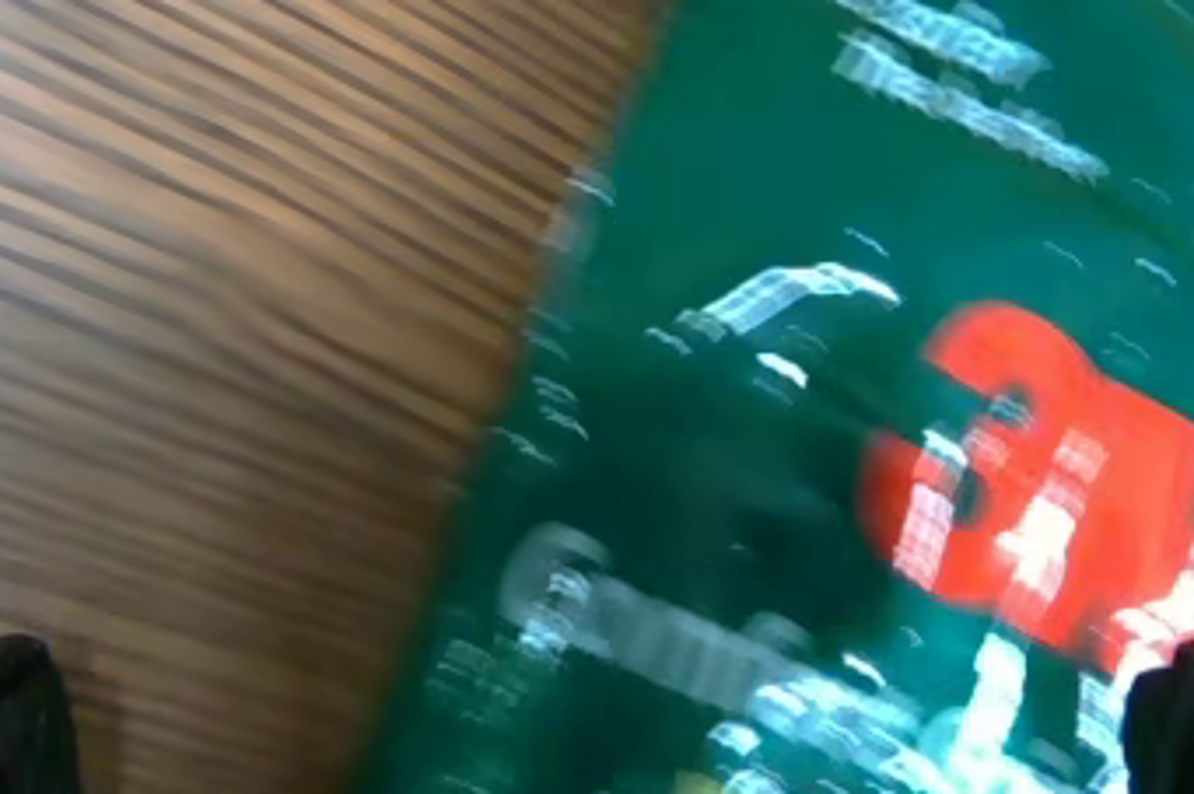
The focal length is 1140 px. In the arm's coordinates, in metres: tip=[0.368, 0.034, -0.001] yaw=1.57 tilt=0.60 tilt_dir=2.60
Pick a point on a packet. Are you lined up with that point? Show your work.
Packet: pixel (1059, 327)
Spot straight below the gripper: (573, 669)
Gap right in the picture ~ 0.053 m
Gap up in the picture ~ 0.031 m
Picture right, in the arm's axes = (cos(yaw), sin(yaw)) = (cos(1.57), sin(1.57)) = (0.001, 1.000)
Picture up, in the arm's axes = (-sin(yaw), cos(yaw)) = (-1.000, 0.001)
Move = gap right * picture right + gap up * picture up = 0.053 * (0.001, 1.000) + 0.031 * (-1.000, 0.001) = (-0.031, 0.053) m
New position = tip + move = (0.368, 0.034) + (-0.031, 0.053) = (0.337, 0.087) m
Length of the move = sqrt((-0.031)**2 + 0.053**2) = 0.061 m
Lined up (within 0.02 m)? 0.061 >= 0.02, so no
